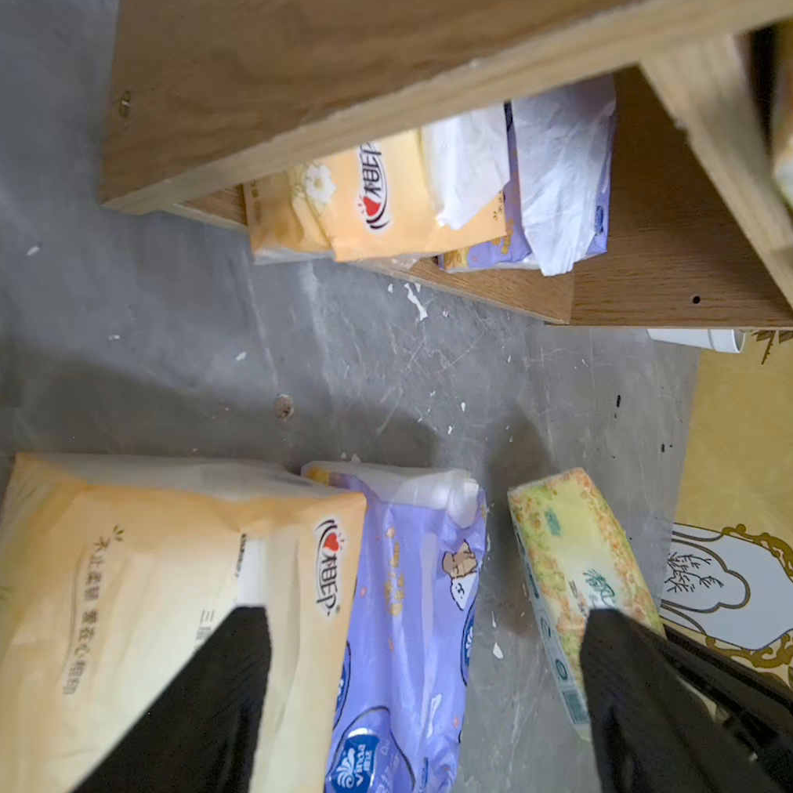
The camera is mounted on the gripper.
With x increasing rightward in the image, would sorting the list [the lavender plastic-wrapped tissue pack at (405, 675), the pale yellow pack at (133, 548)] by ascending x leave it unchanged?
no

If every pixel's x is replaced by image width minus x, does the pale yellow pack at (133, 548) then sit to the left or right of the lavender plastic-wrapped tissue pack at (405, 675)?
right

